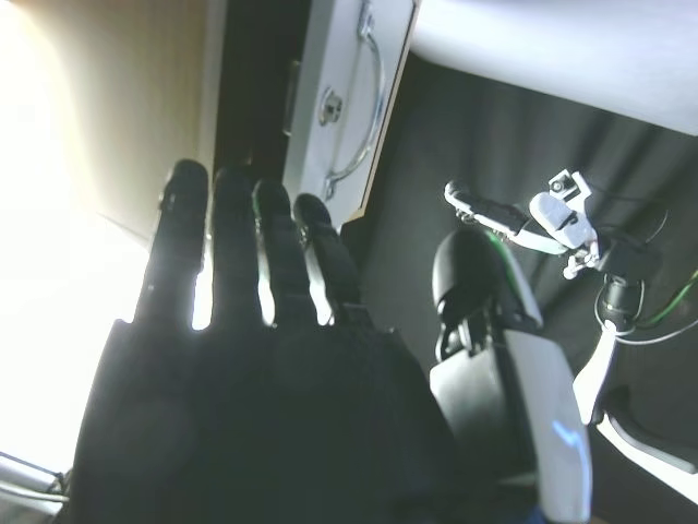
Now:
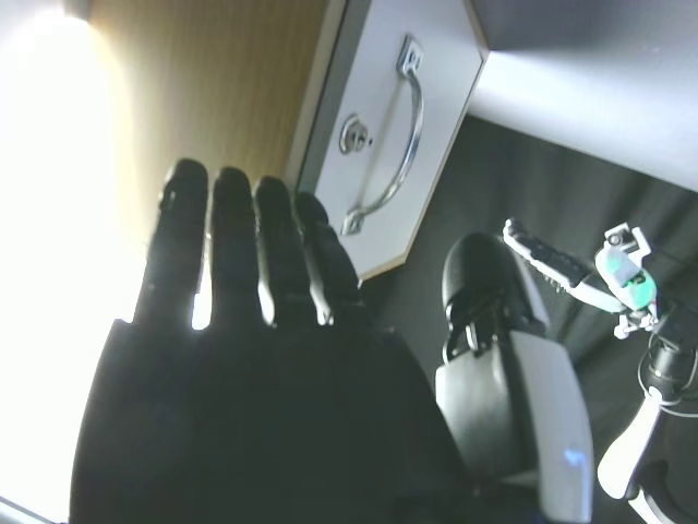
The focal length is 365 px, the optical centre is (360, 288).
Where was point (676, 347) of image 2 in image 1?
[623, 281]
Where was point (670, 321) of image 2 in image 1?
[612, 256]
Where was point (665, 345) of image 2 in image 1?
[614, 280]
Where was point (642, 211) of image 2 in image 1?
[605, 149]
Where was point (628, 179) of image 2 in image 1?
[592, 118]
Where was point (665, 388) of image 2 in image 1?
[618, 319]
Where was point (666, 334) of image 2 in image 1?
[612, 269]
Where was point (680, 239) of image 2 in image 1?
[642, 175]
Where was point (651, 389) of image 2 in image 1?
[606, 322]
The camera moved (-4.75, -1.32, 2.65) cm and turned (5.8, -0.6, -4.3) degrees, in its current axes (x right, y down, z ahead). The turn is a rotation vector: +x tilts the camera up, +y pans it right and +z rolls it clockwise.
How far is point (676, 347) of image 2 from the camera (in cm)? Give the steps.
In image 1: (623, 281)
Lens distortion: too large to triangulate
Depth: about 48.2 cm
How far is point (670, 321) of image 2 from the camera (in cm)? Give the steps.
In image 1: (612, 256)
Lens distortion: too large to triangulate
Depth: about 47.1 cm
